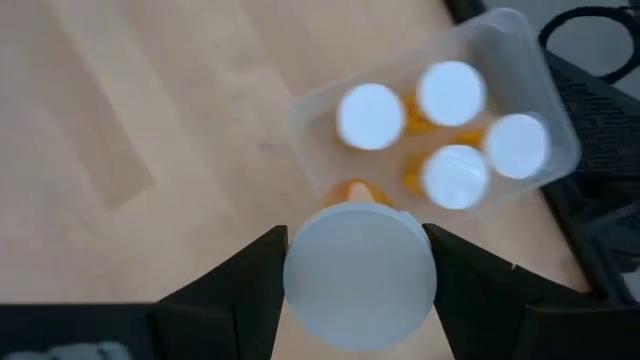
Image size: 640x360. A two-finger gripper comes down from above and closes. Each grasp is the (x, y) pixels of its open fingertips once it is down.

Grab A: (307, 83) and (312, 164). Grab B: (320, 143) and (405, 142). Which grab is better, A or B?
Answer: B

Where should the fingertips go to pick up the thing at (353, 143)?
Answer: [[334, 86], [390, 156]]

